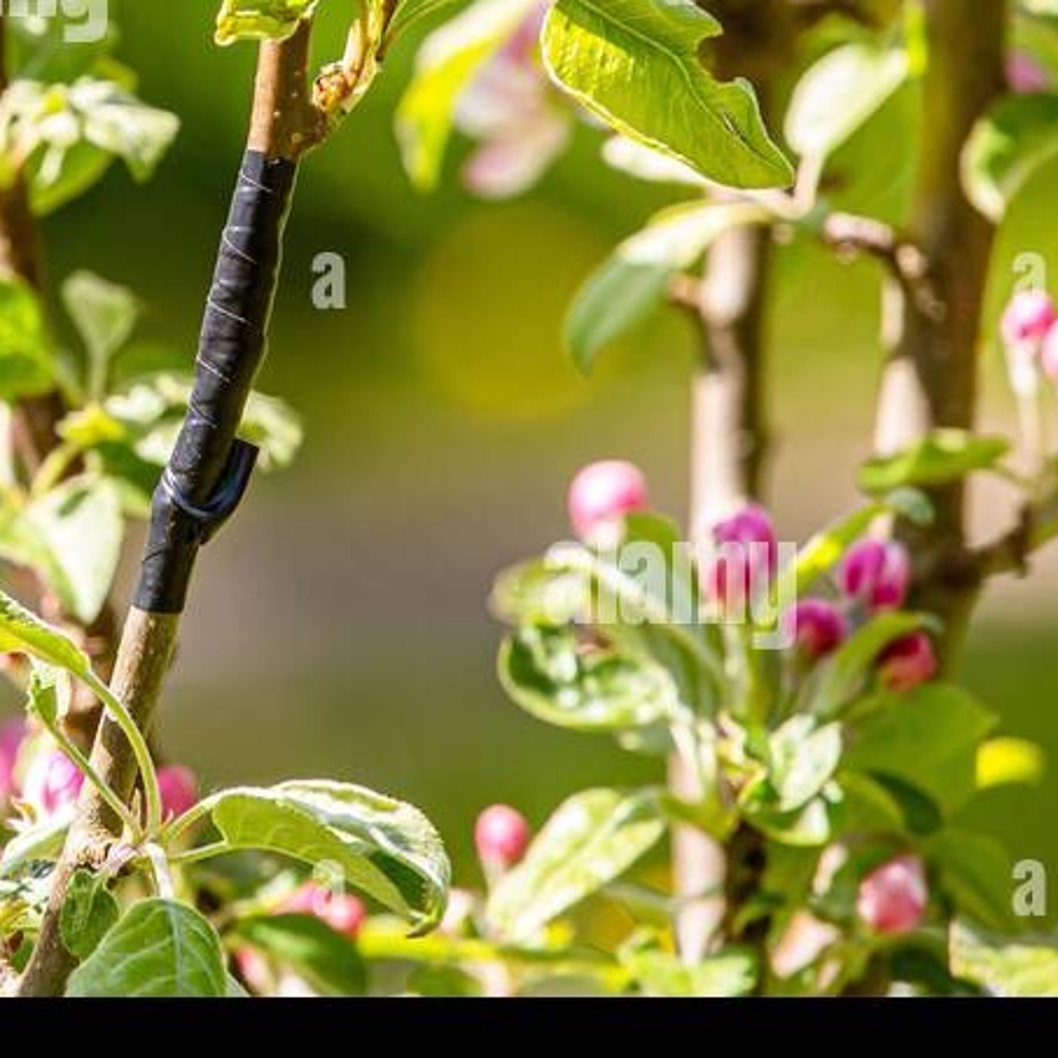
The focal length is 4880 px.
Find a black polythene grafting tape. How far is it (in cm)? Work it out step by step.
Location: (216, 384)
Edges: (162, 615), (276, 157)
Span in the image = sqrt((276 - 162)^2 + (615 - 157)^2) = 472 px
Real span ≈ 7.5 cm
Distance = focal length * real span / span in the image = 4880 * 7.5 / 472 = 77.5 cm
